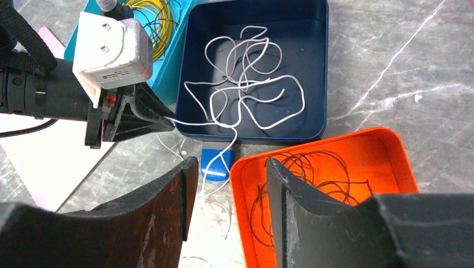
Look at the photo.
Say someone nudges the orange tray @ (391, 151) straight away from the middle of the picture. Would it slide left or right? right
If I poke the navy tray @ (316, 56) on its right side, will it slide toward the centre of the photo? yes
